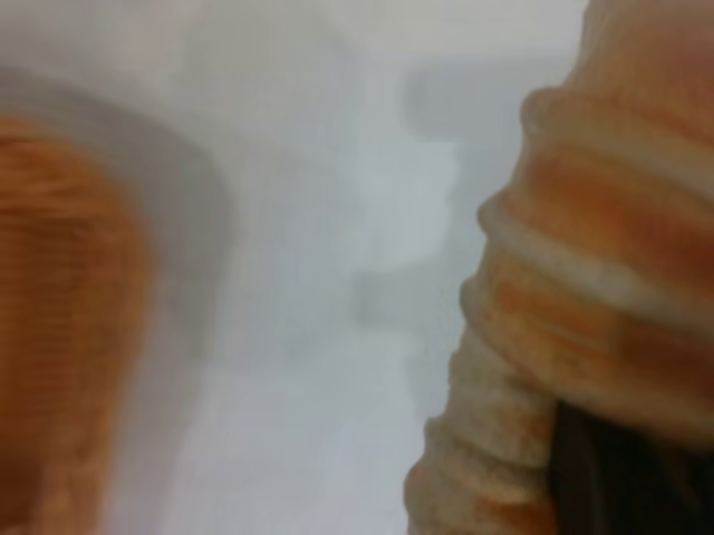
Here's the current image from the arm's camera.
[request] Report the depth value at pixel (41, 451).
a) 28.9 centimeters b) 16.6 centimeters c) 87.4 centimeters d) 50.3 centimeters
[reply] a) 28.9 centimeters
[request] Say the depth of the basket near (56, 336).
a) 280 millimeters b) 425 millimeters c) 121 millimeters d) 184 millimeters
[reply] a) 280 millimeters
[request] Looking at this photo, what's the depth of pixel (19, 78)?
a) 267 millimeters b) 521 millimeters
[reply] a) 267 millimeters
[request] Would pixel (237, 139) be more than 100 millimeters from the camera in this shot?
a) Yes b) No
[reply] a) Yes
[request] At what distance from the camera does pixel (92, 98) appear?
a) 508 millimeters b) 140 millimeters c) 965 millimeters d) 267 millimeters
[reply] d) 267 millimeters
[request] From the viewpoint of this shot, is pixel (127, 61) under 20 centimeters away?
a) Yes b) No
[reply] b) No
